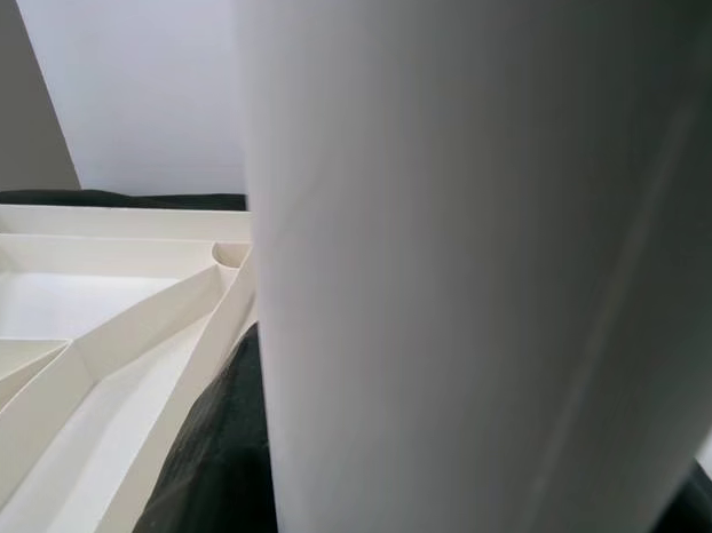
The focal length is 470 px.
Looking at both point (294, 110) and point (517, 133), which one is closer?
point (517, 133)

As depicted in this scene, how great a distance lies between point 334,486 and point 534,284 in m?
0.040

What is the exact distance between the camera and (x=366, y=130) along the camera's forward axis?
0.047 metres

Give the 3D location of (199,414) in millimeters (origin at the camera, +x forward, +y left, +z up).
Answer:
(69, 23, -22)

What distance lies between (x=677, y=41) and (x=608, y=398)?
39mm

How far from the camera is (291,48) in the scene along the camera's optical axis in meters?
0.072

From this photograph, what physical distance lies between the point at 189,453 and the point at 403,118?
0.173 ft

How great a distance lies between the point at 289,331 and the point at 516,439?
0.032 metres

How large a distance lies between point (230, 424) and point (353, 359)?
0.075 ft

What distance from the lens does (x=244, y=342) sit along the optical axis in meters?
0.079

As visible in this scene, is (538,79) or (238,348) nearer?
(538,79)

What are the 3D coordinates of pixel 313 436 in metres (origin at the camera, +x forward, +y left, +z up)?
(0.064, 0.006, -0.024)

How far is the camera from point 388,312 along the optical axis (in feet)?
0.177

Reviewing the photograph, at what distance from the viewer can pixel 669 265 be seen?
1.92 inches

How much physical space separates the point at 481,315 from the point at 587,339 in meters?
0.013

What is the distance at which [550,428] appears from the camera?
0.184 ft

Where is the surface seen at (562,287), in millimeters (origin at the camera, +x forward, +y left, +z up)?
(49, -22, -2)

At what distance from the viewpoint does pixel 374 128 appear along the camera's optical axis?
46mm

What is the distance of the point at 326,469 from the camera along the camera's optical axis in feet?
0.212

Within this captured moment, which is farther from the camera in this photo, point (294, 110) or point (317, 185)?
point (294, 110)

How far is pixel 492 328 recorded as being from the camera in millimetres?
52
